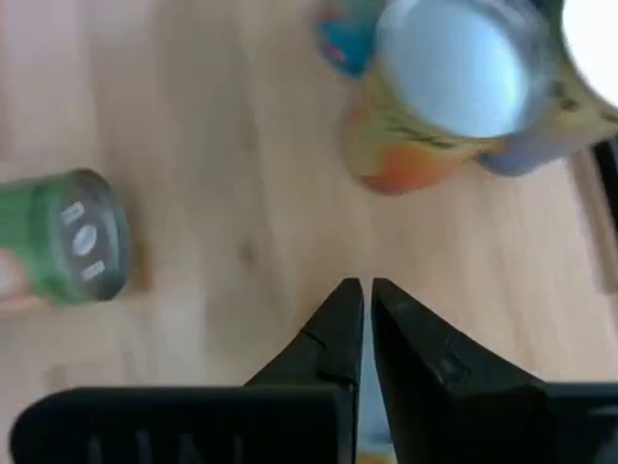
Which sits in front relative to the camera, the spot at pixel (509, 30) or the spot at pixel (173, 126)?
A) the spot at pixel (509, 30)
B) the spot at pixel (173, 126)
A
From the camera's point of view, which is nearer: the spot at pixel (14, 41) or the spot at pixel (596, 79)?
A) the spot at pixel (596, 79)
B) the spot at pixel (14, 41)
A
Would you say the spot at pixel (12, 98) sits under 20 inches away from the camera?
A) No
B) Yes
B
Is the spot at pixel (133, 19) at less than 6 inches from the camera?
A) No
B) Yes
A
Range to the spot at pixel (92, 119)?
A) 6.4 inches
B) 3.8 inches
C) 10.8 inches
C
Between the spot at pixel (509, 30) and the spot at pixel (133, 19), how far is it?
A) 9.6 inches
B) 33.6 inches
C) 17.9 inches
A
